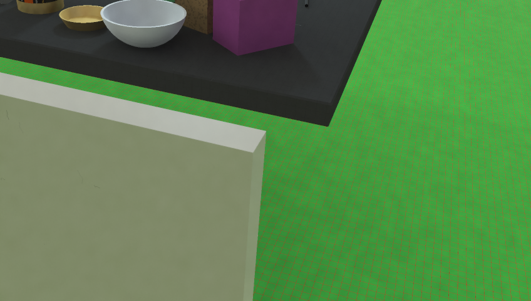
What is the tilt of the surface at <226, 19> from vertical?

Approx. 0 degrees.

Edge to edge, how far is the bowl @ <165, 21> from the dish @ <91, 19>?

Approx. 2 centimetres.

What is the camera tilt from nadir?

Approx. 57 degrees.

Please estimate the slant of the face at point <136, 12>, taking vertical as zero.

Approx. 30 degrees.

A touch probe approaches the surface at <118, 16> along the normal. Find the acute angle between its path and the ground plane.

Approx. 30 degrees.

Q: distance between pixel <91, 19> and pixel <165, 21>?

Approx. 11 centimetres.

